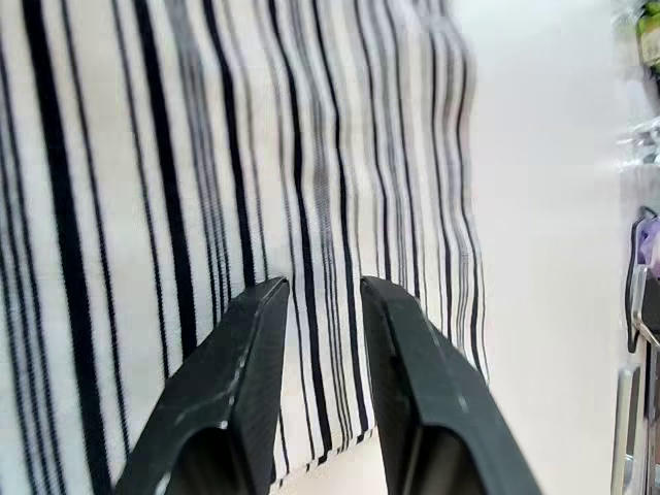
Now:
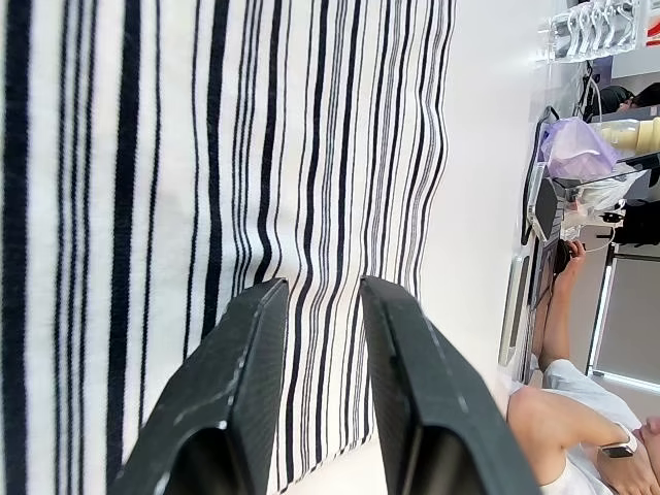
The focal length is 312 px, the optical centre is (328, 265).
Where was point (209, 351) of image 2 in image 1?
on the gripper
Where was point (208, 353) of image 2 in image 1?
on the gripper
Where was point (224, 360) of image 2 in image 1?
on the gripper
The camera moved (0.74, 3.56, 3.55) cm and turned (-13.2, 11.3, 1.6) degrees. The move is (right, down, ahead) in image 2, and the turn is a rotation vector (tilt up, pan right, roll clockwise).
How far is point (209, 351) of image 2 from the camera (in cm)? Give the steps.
In image 1: it moves with the camera, so can't triangulate
Estimated depth ~ 6.5 cm
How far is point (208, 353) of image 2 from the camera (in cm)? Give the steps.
In image 1: it moves with the camera, so can't triangulate
Estimated depth ~ 6.4 cm
